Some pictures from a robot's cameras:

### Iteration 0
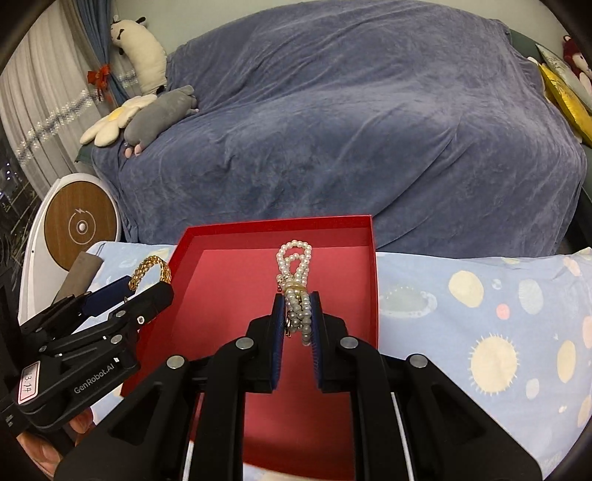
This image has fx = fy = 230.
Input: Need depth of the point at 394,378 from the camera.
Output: 6.0cm
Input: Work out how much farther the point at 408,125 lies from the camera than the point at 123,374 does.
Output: 42.5cm

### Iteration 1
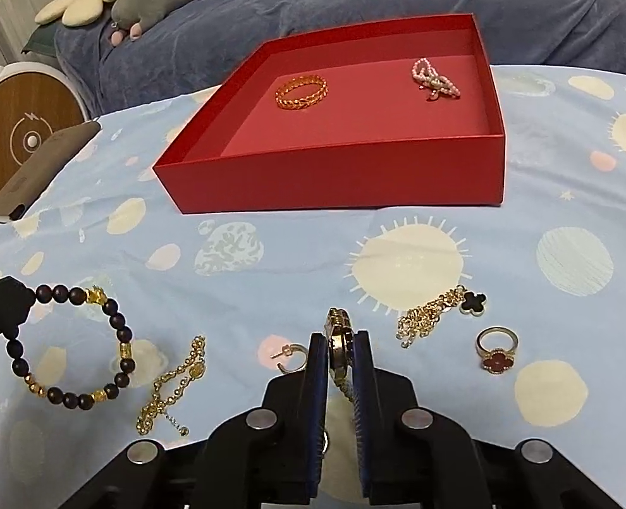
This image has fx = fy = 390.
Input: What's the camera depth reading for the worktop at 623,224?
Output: 17.8cm
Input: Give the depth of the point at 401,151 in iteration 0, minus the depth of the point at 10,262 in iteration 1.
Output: 17.2cm
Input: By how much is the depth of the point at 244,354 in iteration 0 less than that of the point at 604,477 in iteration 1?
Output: 3.9cm

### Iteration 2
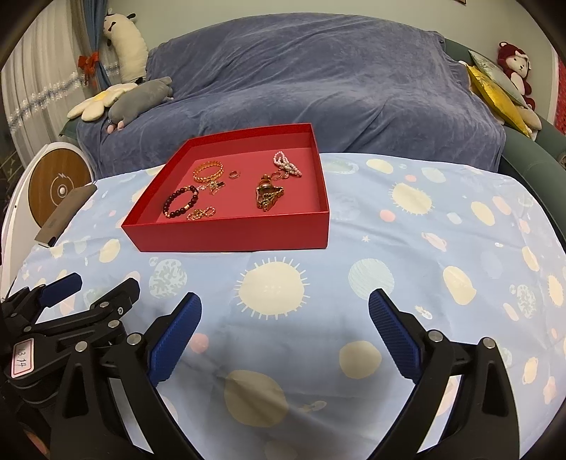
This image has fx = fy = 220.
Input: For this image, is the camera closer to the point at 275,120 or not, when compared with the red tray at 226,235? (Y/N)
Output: N
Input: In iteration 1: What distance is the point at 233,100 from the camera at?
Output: 36.0cm
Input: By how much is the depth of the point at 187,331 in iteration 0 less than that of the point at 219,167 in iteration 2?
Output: 13.0cm
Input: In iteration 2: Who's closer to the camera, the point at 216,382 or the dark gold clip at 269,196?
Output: the point at 216,382
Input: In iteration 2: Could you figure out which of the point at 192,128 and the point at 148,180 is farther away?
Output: the point at 192,128
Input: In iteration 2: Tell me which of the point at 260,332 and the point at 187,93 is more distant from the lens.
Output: the point at 187,93
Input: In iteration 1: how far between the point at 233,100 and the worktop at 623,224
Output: 34.8cm
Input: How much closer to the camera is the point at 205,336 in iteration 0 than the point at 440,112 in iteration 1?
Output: 6.5cm
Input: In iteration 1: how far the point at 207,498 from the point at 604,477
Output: 15.6cm
